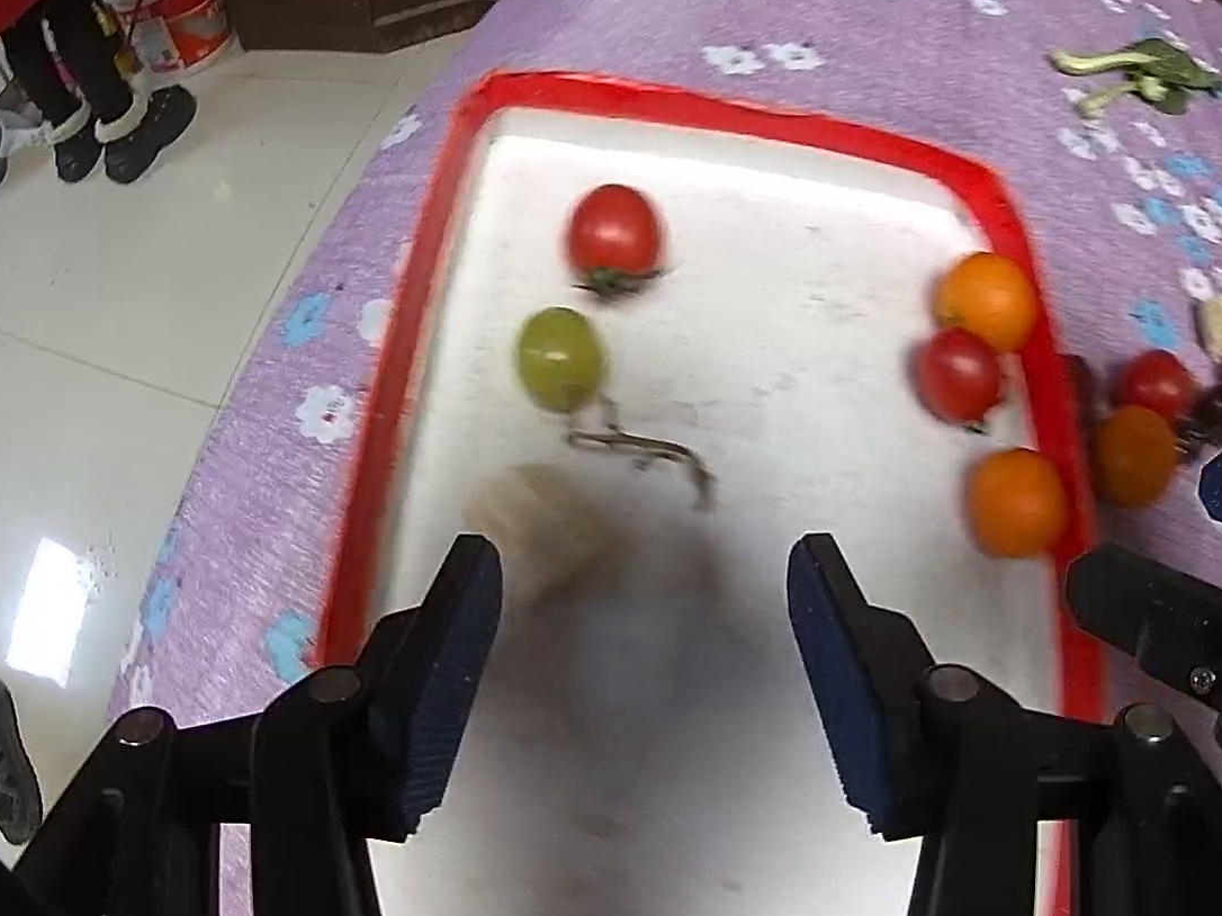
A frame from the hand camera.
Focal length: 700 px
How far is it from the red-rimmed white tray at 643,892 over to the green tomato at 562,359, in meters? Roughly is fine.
Straight line: 0.14 meters.
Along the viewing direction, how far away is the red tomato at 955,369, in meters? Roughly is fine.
Roughly 0.20 meters.
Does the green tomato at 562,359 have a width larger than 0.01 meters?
yep
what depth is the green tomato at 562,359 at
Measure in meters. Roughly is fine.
Approximately 0.18 meters.
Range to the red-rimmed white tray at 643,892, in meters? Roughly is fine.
Close to 0.14 meters.
